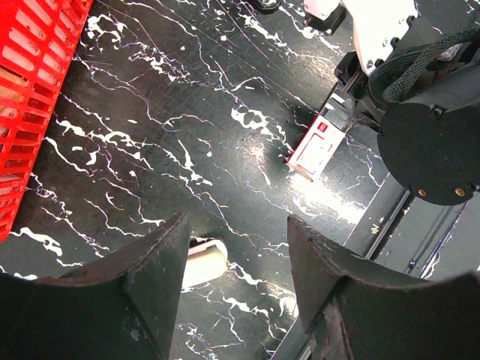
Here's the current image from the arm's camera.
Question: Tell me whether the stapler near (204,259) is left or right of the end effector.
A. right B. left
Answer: B

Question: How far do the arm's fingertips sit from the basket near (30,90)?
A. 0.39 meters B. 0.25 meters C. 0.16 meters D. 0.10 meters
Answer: B

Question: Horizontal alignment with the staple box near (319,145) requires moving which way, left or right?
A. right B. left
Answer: A

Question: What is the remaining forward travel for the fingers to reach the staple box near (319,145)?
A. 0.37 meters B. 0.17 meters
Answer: B

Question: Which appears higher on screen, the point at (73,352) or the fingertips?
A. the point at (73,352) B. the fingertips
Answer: B

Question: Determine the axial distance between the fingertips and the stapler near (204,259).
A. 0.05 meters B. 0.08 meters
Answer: A

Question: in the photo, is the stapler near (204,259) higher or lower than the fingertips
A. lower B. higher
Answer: A

